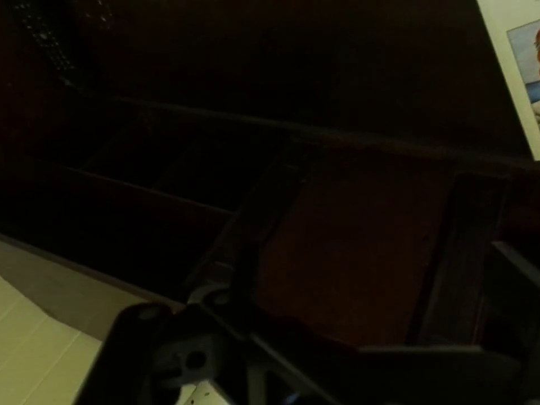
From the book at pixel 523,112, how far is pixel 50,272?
Around 49.1 cm, point to point.

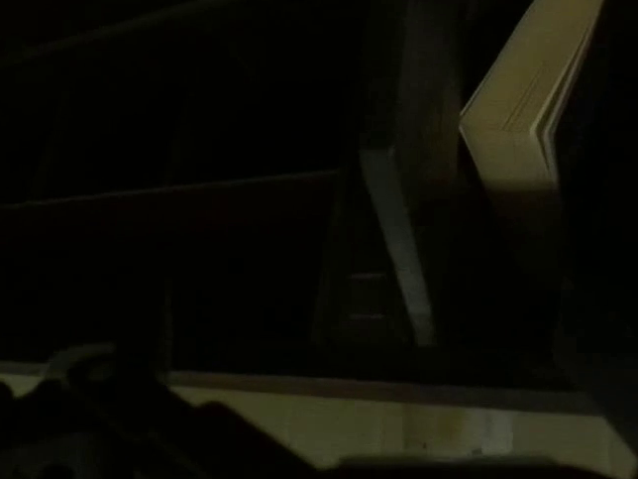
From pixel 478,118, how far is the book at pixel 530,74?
Around 3.4 cm, point to point.

